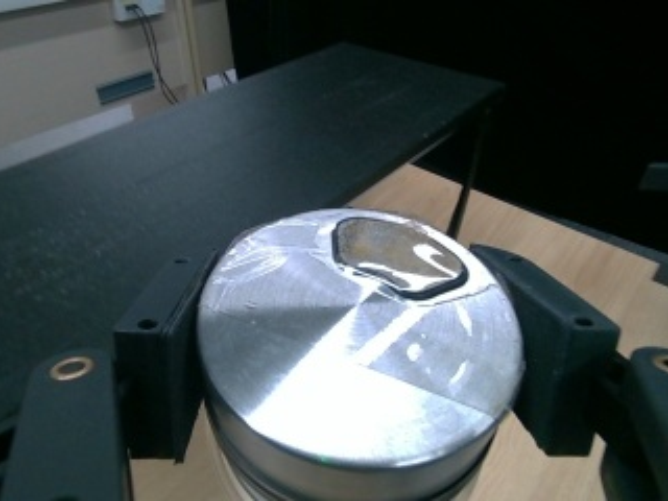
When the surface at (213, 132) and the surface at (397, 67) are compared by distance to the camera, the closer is the surface at (213, 132).
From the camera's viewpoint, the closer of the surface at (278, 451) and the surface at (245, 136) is the surface at (278, 451).
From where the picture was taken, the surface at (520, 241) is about 59.4 cm away.
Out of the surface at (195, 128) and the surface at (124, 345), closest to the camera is the surface at (124, 345).
